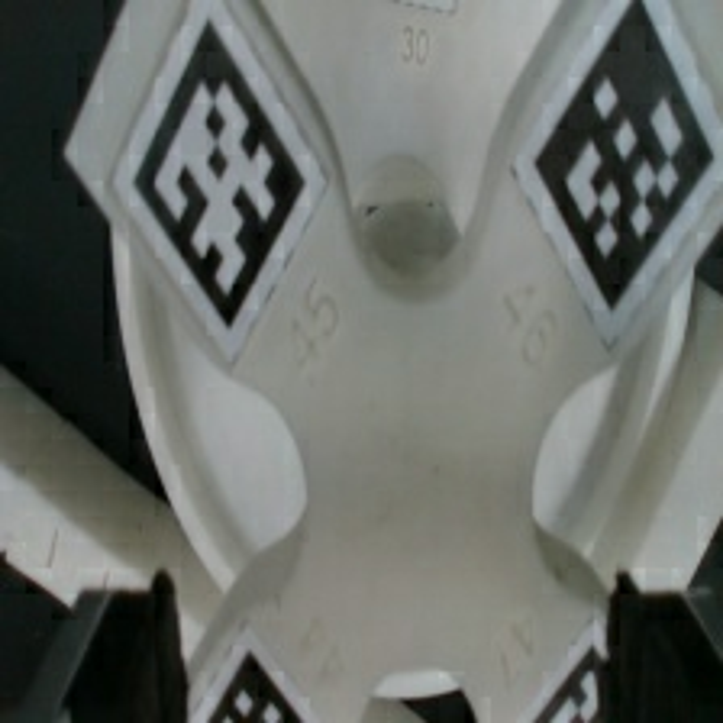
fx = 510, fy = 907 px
point (656,527) camera depth ... 18.2 cm
depth of point (695,301) ... 18.6 cm
distance between point (656,527) and point (695,301) ... 4.8 cm
3D distance between point (631,443) and point (560,527) ... 3.3 cm
camera depth of point (560,527) ... 20.7 cm
deeper object, point (631,443) vs point (353,317) ... point (631,443)
camera range to point (88,256) ... 19.9 cm
